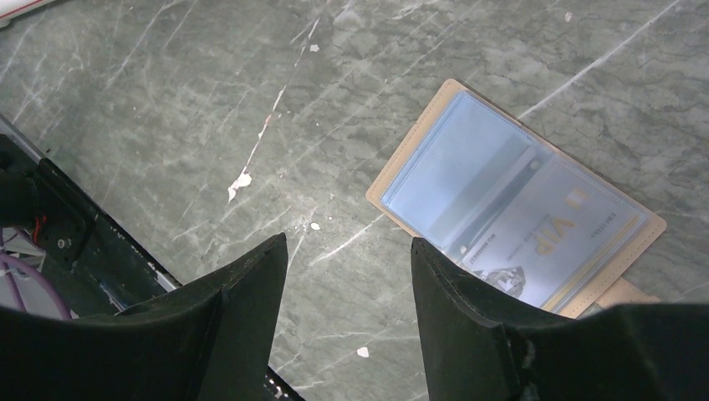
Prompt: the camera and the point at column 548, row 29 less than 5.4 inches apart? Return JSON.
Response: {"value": false}

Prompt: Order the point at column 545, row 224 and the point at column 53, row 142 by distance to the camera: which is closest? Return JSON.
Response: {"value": "point at column 545, row 224"}

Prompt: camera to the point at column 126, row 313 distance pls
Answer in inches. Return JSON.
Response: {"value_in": 2.7}

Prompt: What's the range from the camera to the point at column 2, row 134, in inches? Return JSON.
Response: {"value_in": 17.4}

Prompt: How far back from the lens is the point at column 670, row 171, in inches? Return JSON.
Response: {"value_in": 8.2}

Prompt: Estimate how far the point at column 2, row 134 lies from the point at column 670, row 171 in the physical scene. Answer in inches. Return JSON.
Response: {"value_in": 26.3}

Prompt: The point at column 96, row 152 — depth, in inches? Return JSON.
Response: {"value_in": 15.3}

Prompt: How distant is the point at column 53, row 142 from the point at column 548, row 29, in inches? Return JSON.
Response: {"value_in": 20.3}

